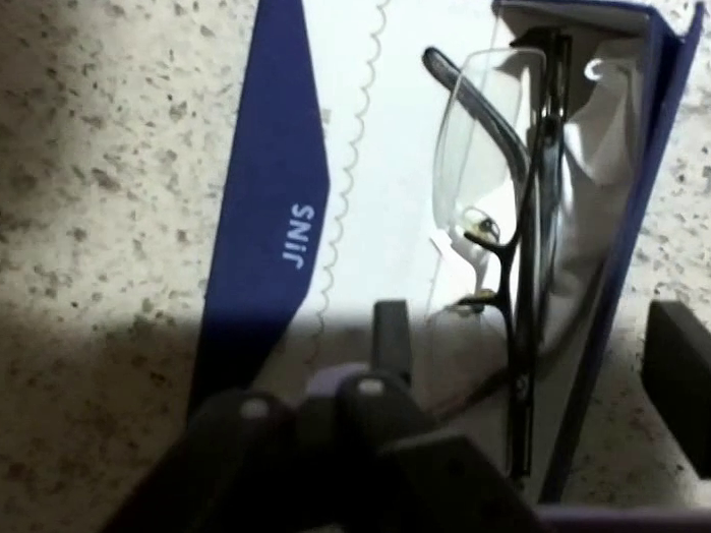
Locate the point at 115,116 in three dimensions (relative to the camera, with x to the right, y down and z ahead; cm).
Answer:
(-7.4, -4.7, 23.5)

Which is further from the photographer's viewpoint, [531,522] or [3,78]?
[3,78]

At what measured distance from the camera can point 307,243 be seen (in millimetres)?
236

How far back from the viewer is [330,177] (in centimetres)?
23.0

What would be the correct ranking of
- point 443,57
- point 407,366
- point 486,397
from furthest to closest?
point 486,397 → point 443,57 → point 407,366

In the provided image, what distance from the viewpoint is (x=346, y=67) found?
8.77 inches

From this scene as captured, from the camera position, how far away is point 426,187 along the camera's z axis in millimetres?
228

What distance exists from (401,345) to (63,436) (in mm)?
170

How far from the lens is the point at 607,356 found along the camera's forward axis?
23.6 cm

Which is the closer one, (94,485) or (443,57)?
(443,57)

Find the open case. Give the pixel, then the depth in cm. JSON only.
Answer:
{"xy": [372, 157], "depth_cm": 22.8}

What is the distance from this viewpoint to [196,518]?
0.094 metres

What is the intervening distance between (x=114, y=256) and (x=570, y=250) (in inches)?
5.70

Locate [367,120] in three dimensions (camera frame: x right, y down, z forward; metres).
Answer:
(0.004, -0.044, 0.226)

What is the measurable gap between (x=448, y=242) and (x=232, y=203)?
68mm

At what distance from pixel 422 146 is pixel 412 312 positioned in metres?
0.052

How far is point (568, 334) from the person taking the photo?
227 mm

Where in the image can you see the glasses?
(512, 247)

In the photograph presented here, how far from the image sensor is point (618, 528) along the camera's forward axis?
9.2cm
